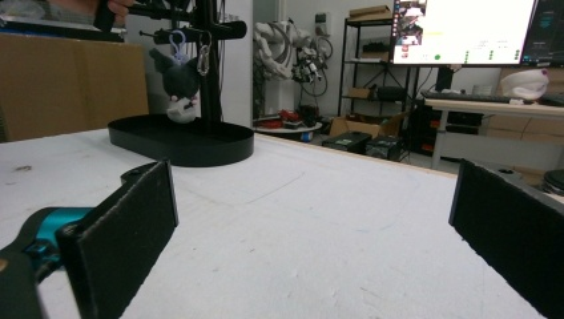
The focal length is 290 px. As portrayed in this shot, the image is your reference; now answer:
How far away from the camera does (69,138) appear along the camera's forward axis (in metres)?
0.520

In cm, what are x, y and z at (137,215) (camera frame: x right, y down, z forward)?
(-3.5, 1.4, 7.0)

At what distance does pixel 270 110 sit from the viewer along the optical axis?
10.774ft

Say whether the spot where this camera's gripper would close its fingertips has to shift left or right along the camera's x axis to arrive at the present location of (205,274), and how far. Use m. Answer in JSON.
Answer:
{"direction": "left", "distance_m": 0.061}

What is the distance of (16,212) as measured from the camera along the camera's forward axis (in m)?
0.271

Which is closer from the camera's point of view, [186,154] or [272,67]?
[186,154]

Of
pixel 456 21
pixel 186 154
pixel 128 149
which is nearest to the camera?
pixel 186 154

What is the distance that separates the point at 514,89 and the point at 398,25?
0.646 m

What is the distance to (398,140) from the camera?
1838 mm

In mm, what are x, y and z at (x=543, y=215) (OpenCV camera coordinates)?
(58, 13, 64)

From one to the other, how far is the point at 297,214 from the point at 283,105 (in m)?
3.044

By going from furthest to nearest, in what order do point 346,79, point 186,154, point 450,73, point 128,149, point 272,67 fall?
point 346,79, point 272,67, point 450,73, point 128,149, point 186,154

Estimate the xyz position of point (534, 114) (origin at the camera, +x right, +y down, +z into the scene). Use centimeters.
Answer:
(97.4, -17.0, 111.0)

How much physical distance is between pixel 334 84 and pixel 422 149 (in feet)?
4.172

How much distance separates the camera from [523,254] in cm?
6.8

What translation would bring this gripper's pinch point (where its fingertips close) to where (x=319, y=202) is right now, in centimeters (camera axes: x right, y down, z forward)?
(3.1, 3.9, 19.2)

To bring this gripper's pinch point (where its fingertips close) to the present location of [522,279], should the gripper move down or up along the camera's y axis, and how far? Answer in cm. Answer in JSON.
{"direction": "down", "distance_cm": 2.2}

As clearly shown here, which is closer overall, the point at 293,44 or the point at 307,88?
the point at 293,44

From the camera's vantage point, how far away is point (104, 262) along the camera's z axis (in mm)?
58

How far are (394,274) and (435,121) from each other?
271.1cm

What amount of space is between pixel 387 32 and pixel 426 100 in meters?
2.023

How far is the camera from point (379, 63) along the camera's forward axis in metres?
2.885

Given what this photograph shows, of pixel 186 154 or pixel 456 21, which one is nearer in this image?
pixel 186 154

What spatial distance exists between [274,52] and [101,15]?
274.3 centimetres

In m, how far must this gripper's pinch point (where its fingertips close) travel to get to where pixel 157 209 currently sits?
0.055

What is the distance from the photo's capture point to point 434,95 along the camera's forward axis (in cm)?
140.8

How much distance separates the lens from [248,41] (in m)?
2.537
